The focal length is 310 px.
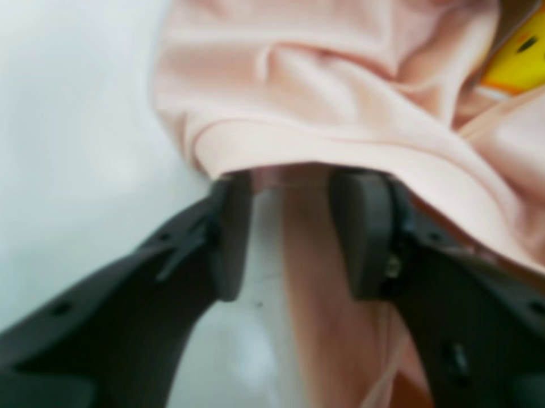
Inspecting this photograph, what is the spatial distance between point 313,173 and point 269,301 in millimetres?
52

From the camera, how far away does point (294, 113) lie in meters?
0.118

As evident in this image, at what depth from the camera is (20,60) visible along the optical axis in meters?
0.142

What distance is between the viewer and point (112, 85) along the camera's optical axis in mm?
140

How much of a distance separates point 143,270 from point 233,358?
2.59 inches

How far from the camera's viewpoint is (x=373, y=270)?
0.084 m

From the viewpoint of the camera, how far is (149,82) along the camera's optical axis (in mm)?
140

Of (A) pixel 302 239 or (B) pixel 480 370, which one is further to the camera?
(A) pixel 302 239

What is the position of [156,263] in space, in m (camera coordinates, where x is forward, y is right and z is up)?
(0.074, -0.026, -0.014)

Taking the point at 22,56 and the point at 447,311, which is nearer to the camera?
the point at 447,311

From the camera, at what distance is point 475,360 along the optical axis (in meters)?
0.061

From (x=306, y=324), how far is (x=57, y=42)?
0.159 meters

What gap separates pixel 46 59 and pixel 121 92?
36 millimetres

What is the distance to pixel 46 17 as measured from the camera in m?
0.146

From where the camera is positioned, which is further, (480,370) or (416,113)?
(416,113)

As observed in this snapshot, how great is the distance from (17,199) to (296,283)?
0.375ft

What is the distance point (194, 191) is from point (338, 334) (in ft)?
0.258

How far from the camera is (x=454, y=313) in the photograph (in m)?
0.066

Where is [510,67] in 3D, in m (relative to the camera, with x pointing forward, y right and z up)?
(0.118, 0.098, 0.057)

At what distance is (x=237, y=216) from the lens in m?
0.101

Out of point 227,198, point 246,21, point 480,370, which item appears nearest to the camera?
point 480,370

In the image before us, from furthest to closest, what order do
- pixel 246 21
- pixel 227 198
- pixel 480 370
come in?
pixel 246 21 > pixel 227 198 > pixel 480 370

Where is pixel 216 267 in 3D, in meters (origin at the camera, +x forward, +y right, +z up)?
(0.091, -0.016, -0.018)
